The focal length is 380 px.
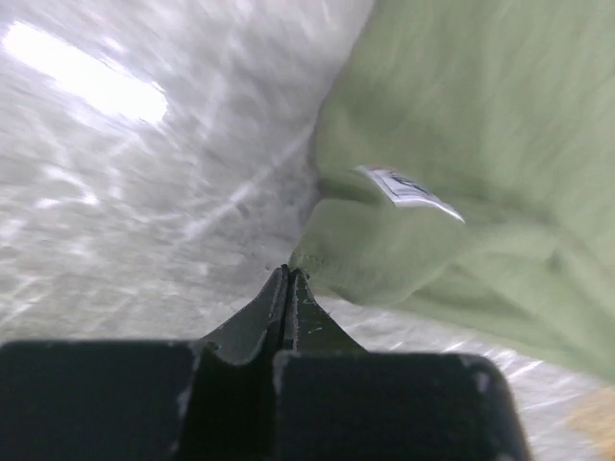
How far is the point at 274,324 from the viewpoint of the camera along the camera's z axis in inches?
3.59

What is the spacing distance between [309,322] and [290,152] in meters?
0.11

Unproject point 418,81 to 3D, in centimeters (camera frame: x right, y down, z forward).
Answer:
(5.3, -7.1, 17.5)

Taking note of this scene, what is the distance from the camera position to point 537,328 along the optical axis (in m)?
0.28

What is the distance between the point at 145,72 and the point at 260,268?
111 millimetres

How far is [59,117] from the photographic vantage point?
0.15 metres

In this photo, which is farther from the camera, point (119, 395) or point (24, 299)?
point (24, 299)

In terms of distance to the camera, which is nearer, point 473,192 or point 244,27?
point 244,27

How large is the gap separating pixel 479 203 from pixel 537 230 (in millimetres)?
48

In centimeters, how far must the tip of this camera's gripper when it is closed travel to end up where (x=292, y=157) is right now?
6.3

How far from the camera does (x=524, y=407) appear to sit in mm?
351

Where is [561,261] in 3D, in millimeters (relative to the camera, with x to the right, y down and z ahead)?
(171, 19, 249)

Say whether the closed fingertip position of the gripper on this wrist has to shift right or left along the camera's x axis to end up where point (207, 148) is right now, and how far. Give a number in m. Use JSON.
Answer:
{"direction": "left", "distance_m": 0.039}

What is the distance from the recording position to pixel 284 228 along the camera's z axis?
0.20 metres

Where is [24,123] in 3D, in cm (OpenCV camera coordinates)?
(-11.5, -4.5, 15.1)

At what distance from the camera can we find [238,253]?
0.20m

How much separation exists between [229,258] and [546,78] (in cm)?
18.5

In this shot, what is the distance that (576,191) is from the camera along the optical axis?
22.5cm

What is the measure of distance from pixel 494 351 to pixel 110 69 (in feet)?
1.03

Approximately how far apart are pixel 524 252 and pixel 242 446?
22.8 cm

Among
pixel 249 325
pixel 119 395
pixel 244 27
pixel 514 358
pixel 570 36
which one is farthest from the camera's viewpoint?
pixel 514 358

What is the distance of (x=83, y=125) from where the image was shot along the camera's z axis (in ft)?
0.51

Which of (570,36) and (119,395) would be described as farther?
(570,36)

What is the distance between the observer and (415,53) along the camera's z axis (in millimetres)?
168

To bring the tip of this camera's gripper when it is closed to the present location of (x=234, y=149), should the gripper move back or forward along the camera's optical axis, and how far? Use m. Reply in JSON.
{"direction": "forward", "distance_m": 0.025}

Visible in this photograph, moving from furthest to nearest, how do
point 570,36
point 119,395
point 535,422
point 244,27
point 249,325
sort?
point 535,422, point 570,36, point 244,27, point 249,325, point 119,395

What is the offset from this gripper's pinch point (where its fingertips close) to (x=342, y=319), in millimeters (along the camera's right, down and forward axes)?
(29, 38, 94)
